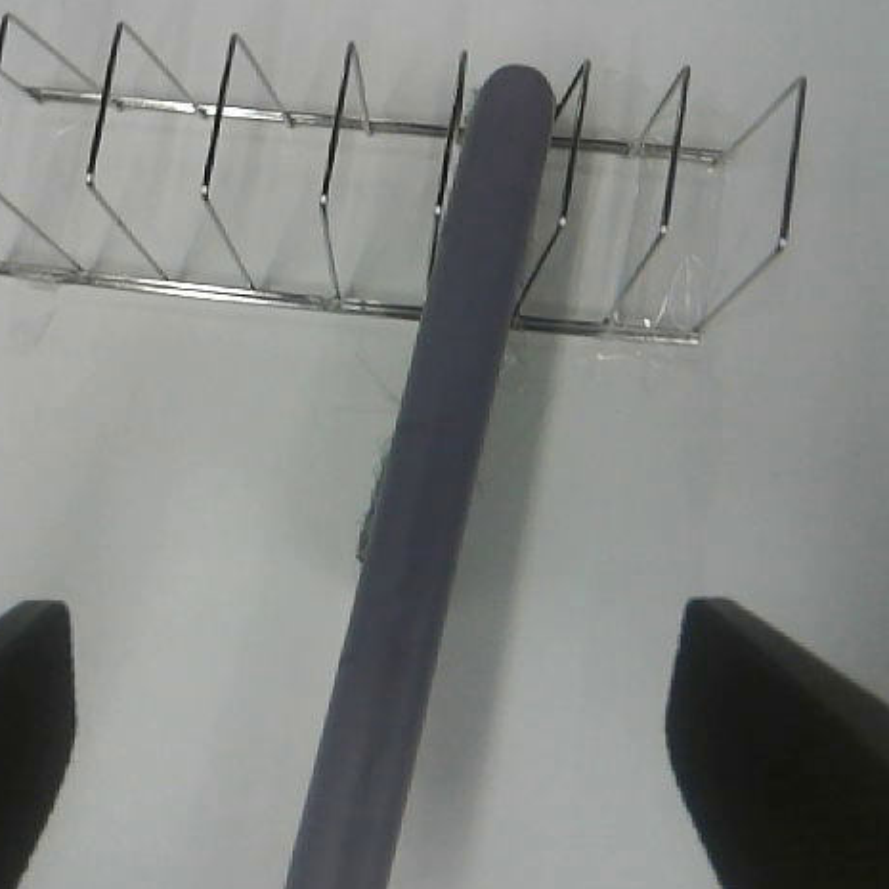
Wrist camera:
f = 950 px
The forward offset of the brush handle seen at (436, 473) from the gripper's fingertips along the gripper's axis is 15.7 centimeters.
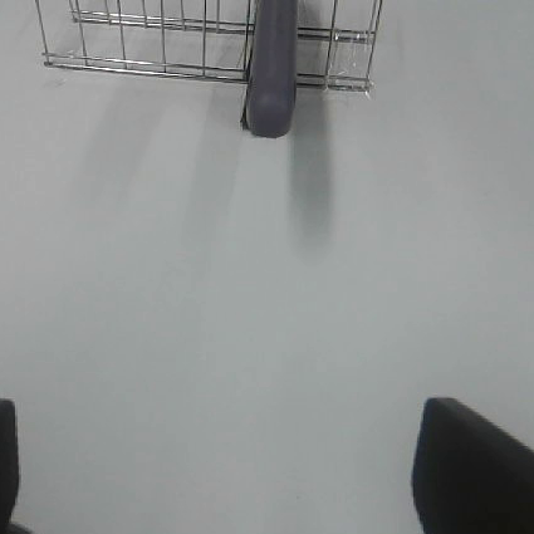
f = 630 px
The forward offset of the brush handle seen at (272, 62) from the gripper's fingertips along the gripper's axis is 29.1 centimeters.
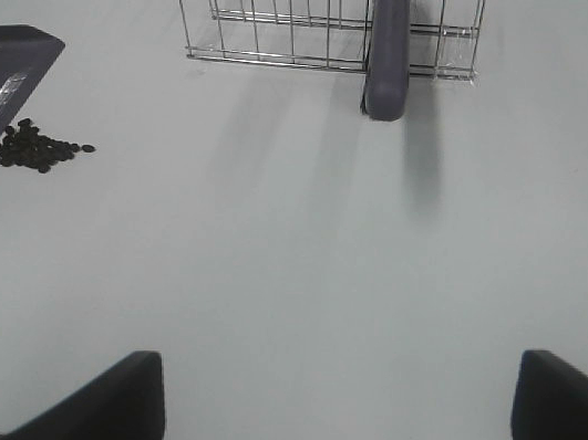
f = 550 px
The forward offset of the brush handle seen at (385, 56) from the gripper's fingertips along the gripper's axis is 28.9 centimeters.
